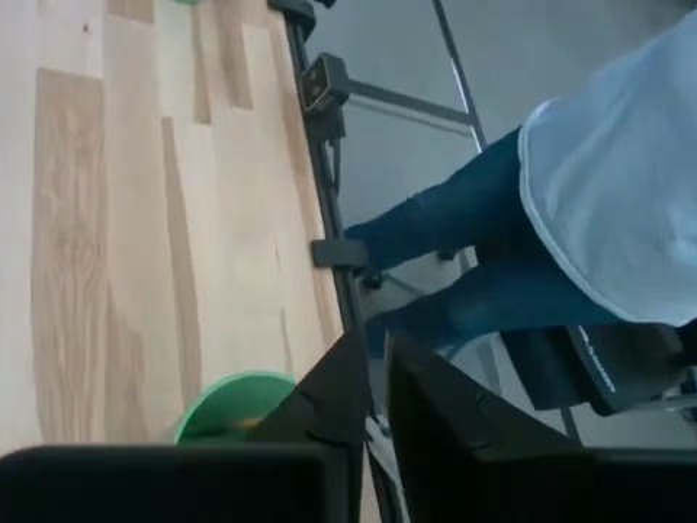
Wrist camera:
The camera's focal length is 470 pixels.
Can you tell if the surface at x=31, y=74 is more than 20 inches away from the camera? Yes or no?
no

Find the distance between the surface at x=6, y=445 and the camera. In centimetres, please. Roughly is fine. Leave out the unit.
26

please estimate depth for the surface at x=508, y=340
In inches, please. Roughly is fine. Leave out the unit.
43

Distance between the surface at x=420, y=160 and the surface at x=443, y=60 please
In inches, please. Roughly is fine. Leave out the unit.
29

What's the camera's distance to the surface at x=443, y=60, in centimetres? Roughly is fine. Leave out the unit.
235

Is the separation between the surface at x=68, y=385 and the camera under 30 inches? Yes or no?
yes

